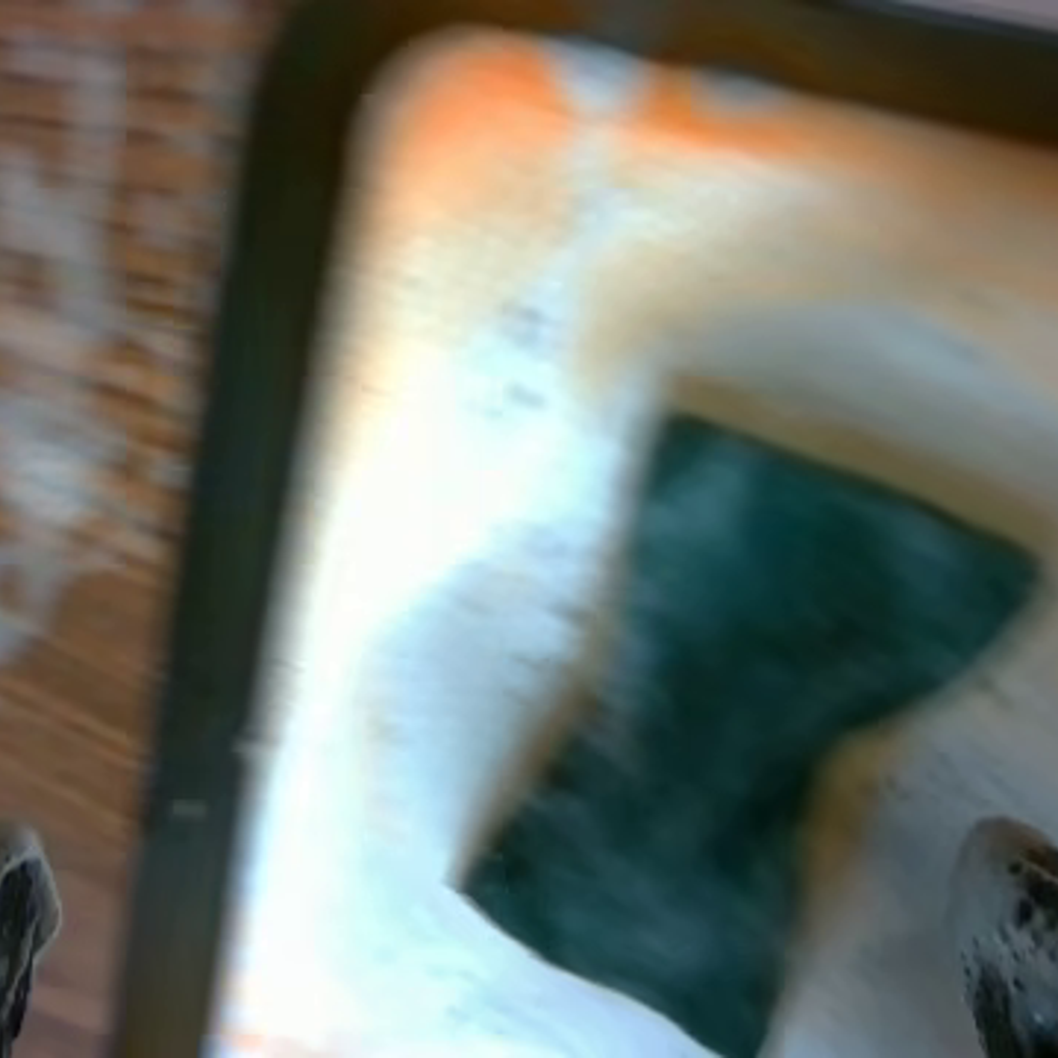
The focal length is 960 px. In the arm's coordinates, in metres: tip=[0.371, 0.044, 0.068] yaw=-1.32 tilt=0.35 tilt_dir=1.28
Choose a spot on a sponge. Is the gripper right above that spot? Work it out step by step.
Sponge: at (768, 721)
Where the gripper would land: (608, 659)
Offset right in the picture ≈ 0.025 m
Offset up in the picture ≈ -0.004 m
Picture right, in the arm's axes = (cos(yaw), sin(yaw)) = (cos(-1.32), sin(-1.32)) = (0.248, -0.969)
Picture up, in the arm's axes = (-sin(yaw), cos(yaw)) = (0.969, 0.248)
Move = offset right × picture right + offset up × picture up = 0.025 × (0.248, -0.969) + (-0.004) × (0.969, 0.248) = (0.002, -0.025) m
Goal = tip + move = (0.371, 0.044) + (0.002, -0.025) = (0.373, 0.019) m
Length of the move = √(0.002² + (-0.025)²) = 0.025 m
Lined up (within 0.02 m)? 0.025 ≥ 0.02, so no
